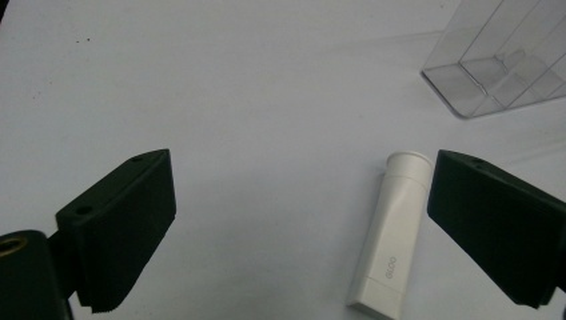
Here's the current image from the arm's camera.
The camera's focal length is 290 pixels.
Input: i need the depth for point 474,147
Use m. Return JSON.
Output: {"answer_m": 0.204}
Input: i need the depth for point 315,218
Use m. Return JSON.
Output: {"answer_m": 0.164}
Input: i need the depth for point 136,198
Use m. Return JSON.
Output: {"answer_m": 0.073}
Input: i need the depth for point 207,267
Use m. Return JSON.
Output: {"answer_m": 0.144}
Input: i need the depth for point 390,90
Use m. Return JSON.
Output: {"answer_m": 0.230}
Input: i need the depth for point 539,255
Use m. Return JSON.
Output: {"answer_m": 0.065}
Input: Estimate the distance from the camera to point 541,168. Use m. Return JSON.
Output: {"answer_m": 0.199}
